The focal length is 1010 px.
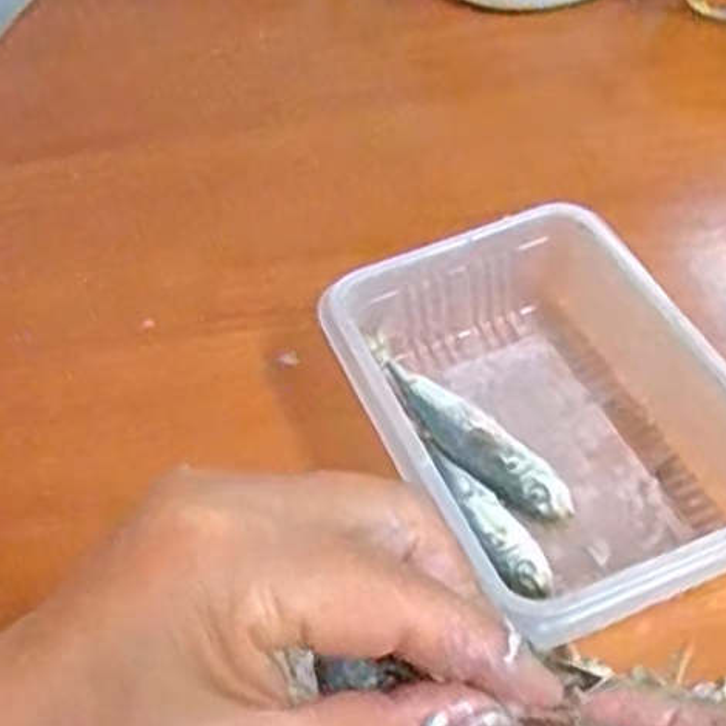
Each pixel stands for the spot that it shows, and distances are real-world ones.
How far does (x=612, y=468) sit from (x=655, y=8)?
358mm

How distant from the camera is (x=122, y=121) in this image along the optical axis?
1.994 feet

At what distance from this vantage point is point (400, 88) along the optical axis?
599mm

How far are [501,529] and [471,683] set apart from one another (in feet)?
0.548

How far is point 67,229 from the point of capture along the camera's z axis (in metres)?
0.560

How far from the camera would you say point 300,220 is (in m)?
0.527

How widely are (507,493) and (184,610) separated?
21.8cm

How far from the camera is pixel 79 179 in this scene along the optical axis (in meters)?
0.586

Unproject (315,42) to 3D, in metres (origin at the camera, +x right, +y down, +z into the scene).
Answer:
(-0.030, -0.204, 0.654)

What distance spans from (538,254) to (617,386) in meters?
0.067

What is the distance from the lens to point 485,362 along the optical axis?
17.68 inches

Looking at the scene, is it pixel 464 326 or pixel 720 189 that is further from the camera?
pixel 720 189

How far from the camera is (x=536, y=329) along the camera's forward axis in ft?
1.501

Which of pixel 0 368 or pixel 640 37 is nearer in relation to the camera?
pixel 0 368

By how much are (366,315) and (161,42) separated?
0.328 m

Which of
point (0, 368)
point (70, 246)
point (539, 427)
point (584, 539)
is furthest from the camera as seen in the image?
point (70, 246)

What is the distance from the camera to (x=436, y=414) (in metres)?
0.419

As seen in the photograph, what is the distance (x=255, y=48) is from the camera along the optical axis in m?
0.661

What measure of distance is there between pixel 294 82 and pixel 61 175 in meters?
0.151

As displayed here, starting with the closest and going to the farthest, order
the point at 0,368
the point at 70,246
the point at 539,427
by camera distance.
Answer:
1. the point at 539,427
2. the point at 0,368
3. the point at 70,246

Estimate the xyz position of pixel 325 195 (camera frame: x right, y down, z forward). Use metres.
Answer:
(-0.020, -0.088, 0.538)

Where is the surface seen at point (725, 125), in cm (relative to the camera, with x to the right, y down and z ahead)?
(19.7, -12.8, 55.5)

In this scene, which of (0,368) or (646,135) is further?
(646,135)
